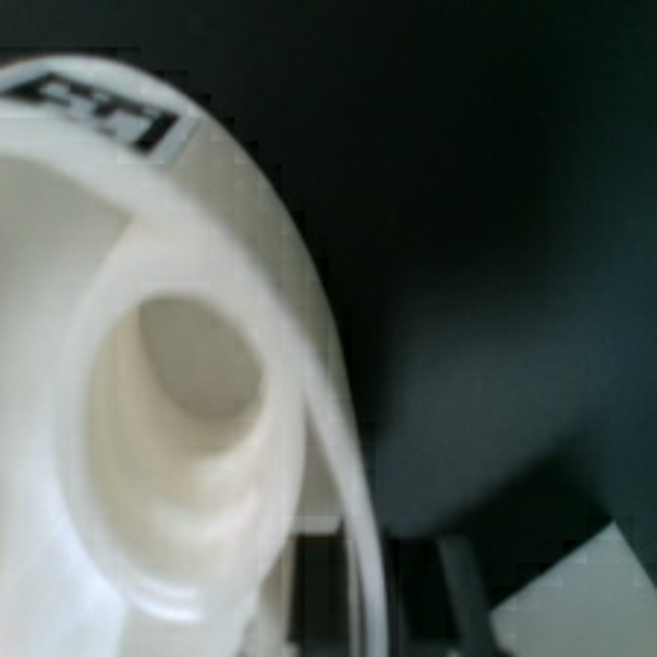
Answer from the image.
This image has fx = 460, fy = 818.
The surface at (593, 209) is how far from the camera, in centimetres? 9.5 centimetres
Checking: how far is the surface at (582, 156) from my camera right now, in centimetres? 9.3 centimetres
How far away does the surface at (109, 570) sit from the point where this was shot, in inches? 4.3 inches
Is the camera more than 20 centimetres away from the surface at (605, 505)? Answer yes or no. No
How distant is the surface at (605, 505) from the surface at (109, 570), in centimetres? 11.8 centimetres
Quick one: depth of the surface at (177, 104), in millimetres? 89 millimetres
